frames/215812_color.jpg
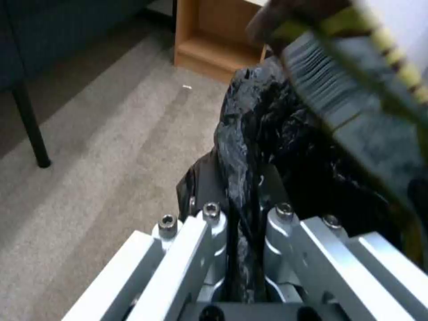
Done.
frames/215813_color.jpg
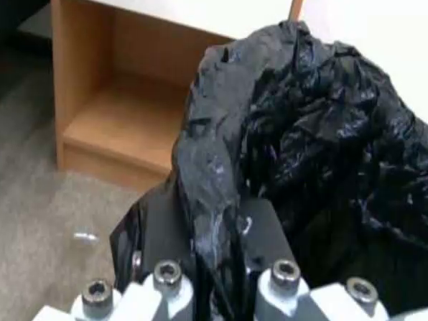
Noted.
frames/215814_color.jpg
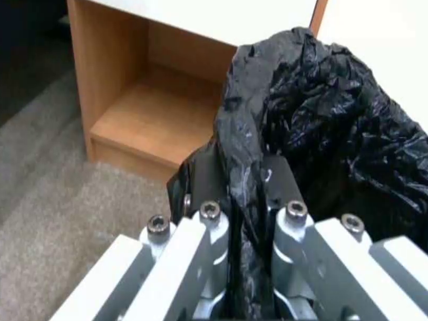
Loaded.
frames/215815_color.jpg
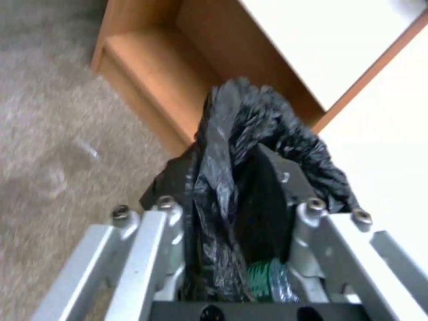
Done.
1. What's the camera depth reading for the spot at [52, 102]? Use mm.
370 mm
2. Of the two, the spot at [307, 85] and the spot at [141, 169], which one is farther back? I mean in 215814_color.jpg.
the spot at [141, 169]
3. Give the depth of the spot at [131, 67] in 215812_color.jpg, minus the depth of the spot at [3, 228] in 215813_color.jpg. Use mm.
370 mm
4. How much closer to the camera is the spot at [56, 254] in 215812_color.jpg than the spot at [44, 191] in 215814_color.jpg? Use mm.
80 mm
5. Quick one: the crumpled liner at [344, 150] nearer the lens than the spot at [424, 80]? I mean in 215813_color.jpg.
yep
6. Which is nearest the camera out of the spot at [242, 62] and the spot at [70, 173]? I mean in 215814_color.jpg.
the spot at [242, 62]
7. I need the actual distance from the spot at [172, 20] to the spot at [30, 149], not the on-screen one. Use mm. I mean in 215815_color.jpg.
457 mm
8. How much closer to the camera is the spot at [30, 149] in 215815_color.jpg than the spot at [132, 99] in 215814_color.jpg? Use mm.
305 mm
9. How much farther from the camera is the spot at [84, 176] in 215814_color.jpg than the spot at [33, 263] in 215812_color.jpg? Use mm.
138 mm
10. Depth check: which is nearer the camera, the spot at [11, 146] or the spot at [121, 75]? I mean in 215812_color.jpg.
the spot at [11, 146]
